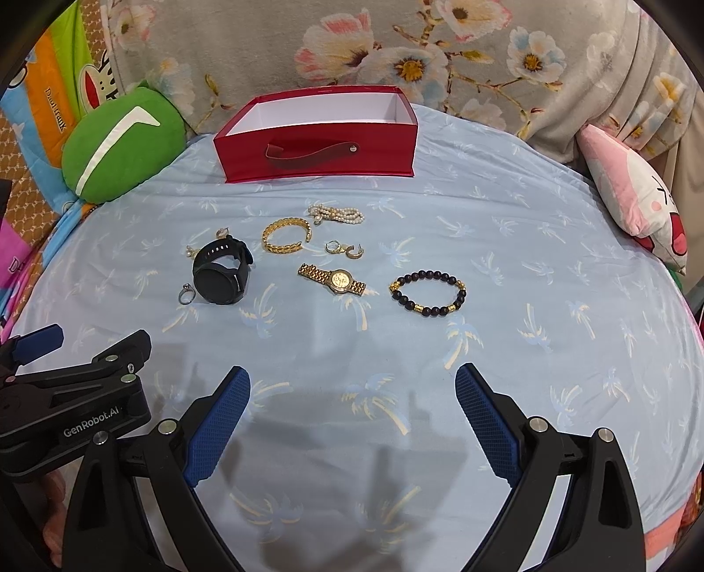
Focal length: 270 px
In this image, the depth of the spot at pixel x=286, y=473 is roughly 0.154 meters.
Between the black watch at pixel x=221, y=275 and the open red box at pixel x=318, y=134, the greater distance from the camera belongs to the open red box.
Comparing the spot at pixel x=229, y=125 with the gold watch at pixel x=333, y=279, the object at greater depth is the spot at pixel x=229, y=125.
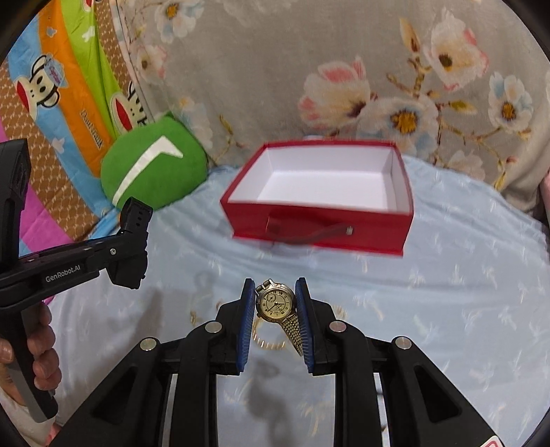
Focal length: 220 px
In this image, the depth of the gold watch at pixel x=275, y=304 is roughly 0.109 meters.
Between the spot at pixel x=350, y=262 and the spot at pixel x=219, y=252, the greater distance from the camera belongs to the spot at pixel x=219, y=252.
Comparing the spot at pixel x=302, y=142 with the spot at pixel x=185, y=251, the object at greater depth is the spot at pixel x=302, y=142.
